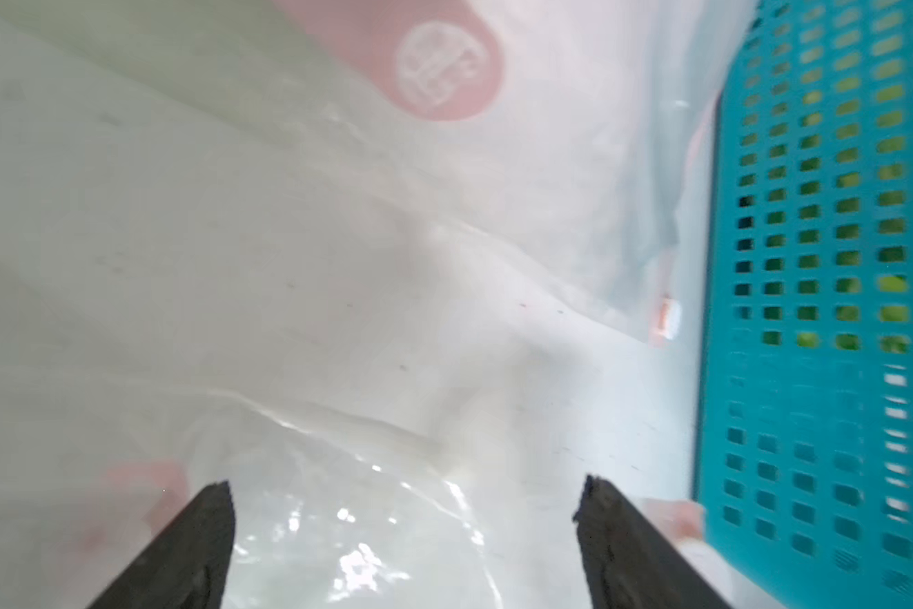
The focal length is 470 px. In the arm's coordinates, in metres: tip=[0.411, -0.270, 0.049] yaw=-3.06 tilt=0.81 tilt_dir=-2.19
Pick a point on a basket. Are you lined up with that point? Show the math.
Basket: at (892, 434)
Where the gripper would land if lowered vertically: (330, 456)
Offset right in the picture ~ 0.176 m
Offset up in the picture ~ -0.005 m (measured parallel to the ground, though from here the point appears above the landing spot)
Picture right, in the arm's axes = (cos(yaw), sin(yaw)) = (cos(-3.06), sin(-3.06)) = (-0.997, -0.082)
Picture up, in the arm's axes = (-sin(yaw), cos(yaw)) = (0.082, -0.997)
Move = offset right * picture right + offset up * picture up = 0.176 * (-0.997, -0.082) + (-0.005) * (0.082, -0.997) = (-0.176, -0.009) m
Target = tip + move = (0.411, -0.270) + (-0.176, -0.009) = (0.235, -0.279) m
Distance to move = sqrt((-0.176)**2 + (-0.009)**2) = 0.176 m
Lined up (within 0.02 m)? 0.176 >= 0.02, so no
